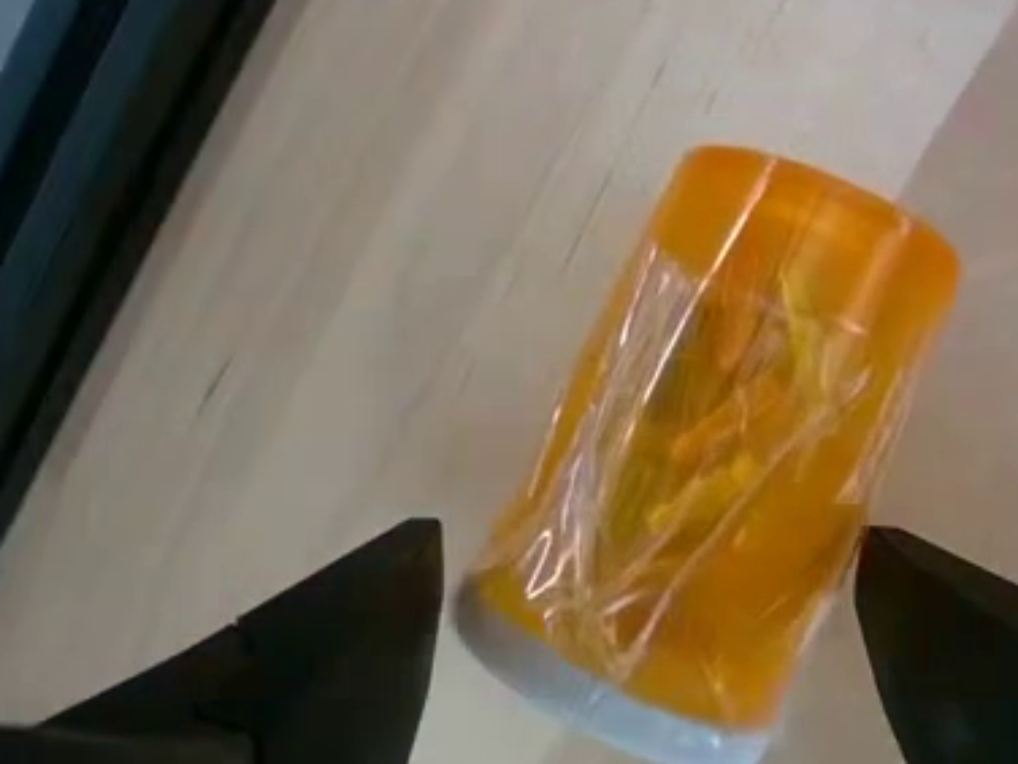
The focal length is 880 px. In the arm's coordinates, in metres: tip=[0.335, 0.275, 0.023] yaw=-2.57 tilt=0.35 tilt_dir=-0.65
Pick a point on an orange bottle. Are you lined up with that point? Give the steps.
Orange bottle: at (713, 434)
Spot straight below the gripper: (654, 568)
Error right in the image: about 0.007 m
Error up in the image: about 0.017 m
Image right, in the arm's axes = (cos(yaw), sin(yaw)) = (cos(-2.57), sin(-2.57)) = (-0.841, -0.541)
Image up, in the arm's axes = (-sin(yaw), cos(yaw)) = (0.541, -0.841)
Move = error right * image right + error up * image up = 0.007 * (-0.841, -0.541) + 0.017 * (0.541, -0.841) = (0.003, -0.018) m
Goal = tip + move = (0.335, 0.275) + (0.003, -0.018) = (0.338, 0.257) m
Distance to move = sqrt(0.003^2 + (-0.018)^2) = 0.018 m
Lined up (within 0.02 m)? 0.018 < 0.02, so yes
